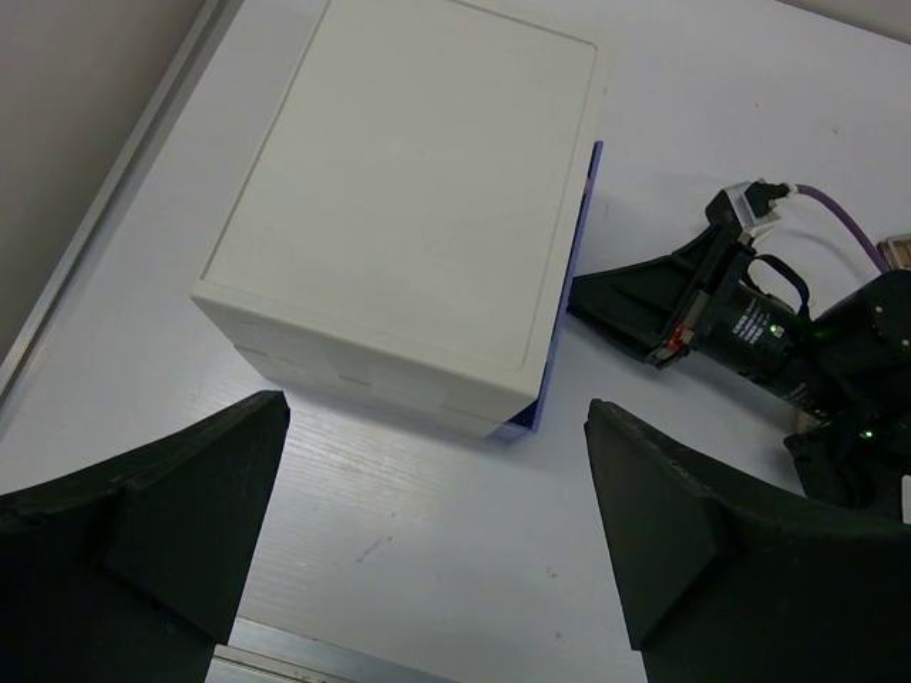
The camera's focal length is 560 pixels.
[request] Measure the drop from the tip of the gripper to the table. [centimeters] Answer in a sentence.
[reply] The tips are 26.3 centimeters up.
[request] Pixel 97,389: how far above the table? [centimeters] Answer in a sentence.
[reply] Its height is 0.0 centimeters.
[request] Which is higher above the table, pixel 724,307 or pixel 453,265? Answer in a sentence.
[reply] It's pixel 453,265.
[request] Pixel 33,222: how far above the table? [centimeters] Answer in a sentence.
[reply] It's 0.0 centimeters up.
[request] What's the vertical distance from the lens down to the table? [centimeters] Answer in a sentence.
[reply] It's 41.0 centimeters up.
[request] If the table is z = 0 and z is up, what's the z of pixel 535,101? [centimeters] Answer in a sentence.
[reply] It's 16.1 centimeters up.
